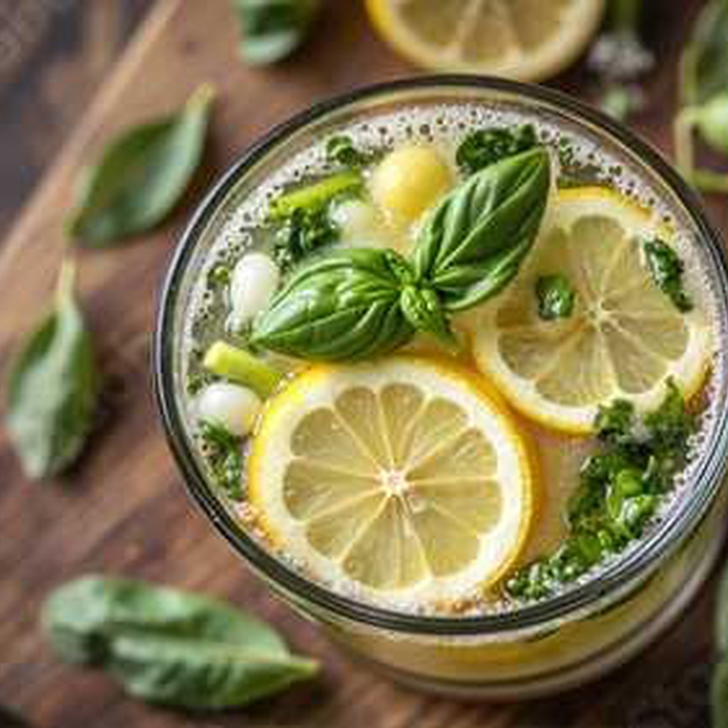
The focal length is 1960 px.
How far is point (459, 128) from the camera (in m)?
0.41
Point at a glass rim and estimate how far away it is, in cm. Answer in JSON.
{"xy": [449, 620], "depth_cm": 37.2}
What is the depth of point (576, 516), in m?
0.39
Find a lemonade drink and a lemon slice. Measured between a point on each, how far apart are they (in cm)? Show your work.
Lemonade drink: at (459, 379), depth ≈ 38.4 cm
Lemon slice: at (397, 477), depth ≈ 38.7 cm
Offset in the image plane ≈ 2.3 cm
Depth offset = 38.7 − 38.4 = 0.3 cm
Straight-line distance = √(offset in the image plane² + depth offset²) = √(2.3² + 0.3²) = 2.3 cm
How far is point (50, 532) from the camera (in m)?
0.47
